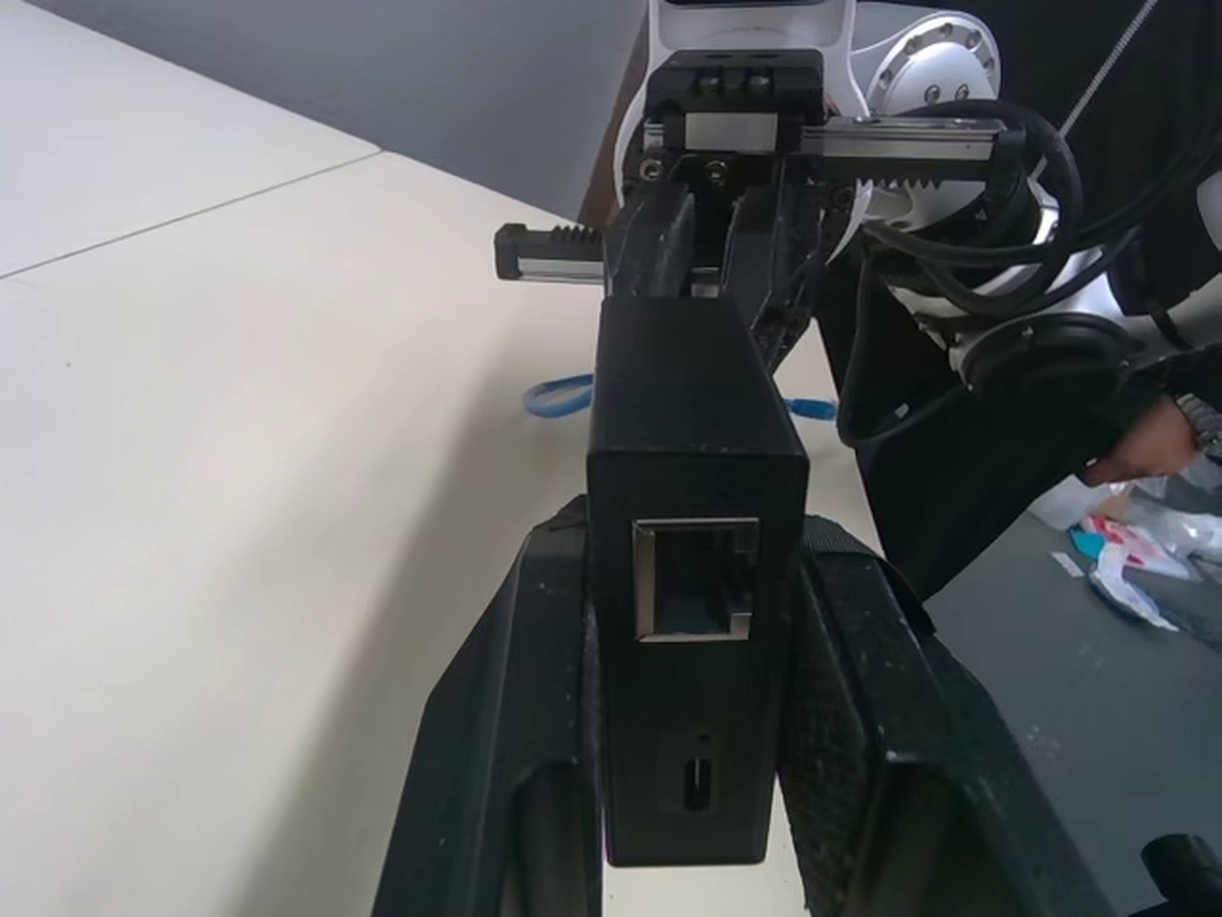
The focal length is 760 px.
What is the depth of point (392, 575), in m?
0.229
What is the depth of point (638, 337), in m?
0.093
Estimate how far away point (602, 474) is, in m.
0.070
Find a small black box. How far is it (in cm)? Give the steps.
Location: (697, 459)
Opposite edges: (592, 581), (789, 581)
Apparent size = 789 - 592 = 197 px
Real size: about 1.9 cm
Distance = focal length * real size / apparent size = 760 * 1.9 / 197 = 7.3 cm
